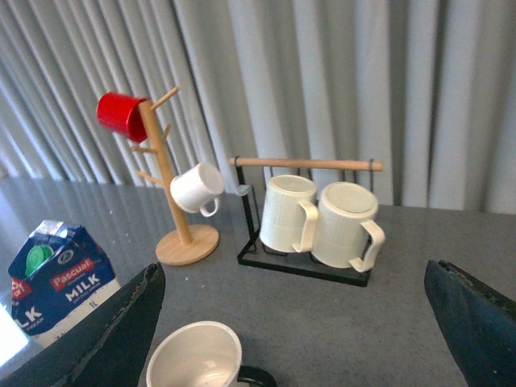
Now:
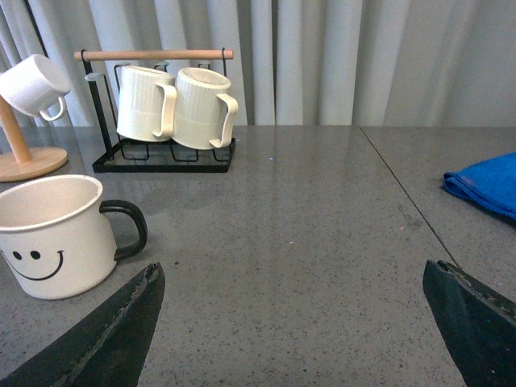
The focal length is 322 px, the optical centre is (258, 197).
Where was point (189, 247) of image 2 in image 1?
out of view
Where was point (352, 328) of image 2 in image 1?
out of view
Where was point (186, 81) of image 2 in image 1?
[329, 208]
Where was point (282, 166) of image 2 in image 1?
hidden
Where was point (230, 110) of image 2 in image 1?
[376, 242]
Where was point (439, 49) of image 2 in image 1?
out of view
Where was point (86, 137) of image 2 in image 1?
[235, 210]
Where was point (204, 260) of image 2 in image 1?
out of view
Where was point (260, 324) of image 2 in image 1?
out of view
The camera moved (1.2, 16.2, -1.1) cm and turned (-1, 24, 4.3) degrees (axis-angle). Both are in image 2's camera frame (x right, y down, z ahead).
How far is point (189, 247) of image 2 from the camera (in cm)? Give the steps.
Same point in image 1: out of view, so can't triangulate
Depth ≈ 35.5 cm
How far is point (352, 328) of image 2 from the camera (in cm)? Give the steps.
Same point in image 1: out of view, so can't triangulate
Depth ≈ 26.2 cm
